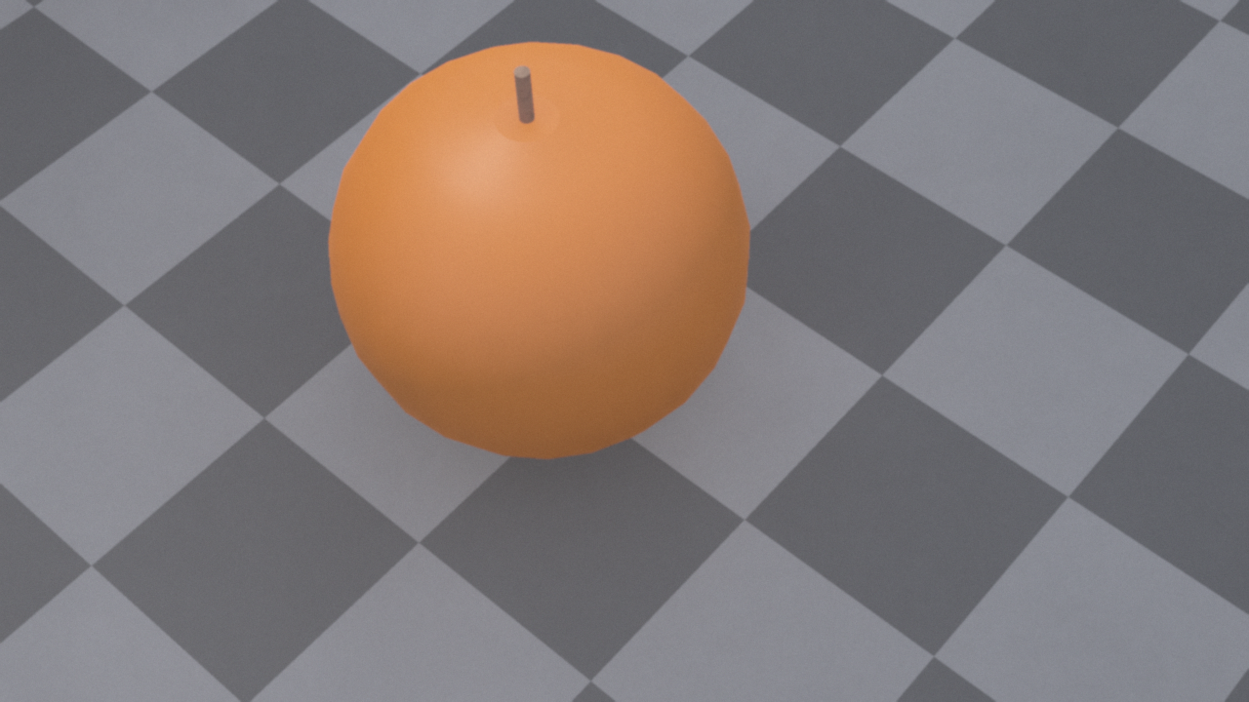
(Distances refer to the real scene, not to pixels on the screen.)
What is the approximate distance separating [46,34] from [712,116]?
0.481 feet

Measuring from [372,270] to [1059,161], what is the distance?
5.92 inches

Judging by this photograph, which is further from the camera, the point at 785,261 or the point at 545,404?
the point at 785,261

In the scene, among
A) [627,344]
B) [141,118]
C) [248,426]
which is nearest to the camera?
[627,344]

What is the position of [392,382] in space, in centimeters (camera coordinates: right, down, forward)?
(-3.8, 0.5, 28.6)

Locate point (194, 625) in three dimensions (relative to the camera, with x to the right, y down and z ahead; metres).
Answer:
(-0.073, 0.047, 0.298)

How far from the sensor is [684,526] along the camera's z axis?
306 millimetres

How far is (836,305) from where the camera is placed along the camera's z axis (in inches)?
13.13

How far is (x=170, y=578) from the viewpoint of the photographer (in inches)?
11.94

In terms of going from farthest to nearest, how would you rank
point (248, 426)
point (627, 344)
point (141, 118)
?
point (141, 118) > point (248, 426) > point (627, 344)

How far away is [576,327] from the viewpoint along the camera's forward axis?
0.269 meters

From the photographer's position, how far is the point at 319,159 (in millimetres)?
359

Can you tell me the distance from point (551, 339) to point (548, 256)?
13 mm

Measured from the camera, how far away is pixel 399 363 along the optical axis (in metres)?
0.280

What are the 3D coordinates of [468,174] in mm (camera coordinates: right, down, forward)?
(-24, -27, 270)

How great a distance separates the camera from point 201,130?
0.365 m

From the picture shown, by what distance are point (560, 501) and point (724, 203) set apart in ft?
0.206

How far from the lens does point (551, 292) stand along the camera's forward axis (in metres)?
0.267

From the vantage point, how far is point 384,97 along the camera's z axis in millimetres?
368

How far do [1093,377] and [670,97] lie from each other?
9.7cm

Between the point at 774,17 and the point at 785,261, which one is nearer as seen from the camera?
the point at 785,261

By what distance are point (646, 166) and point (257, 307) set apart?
0.099 meters
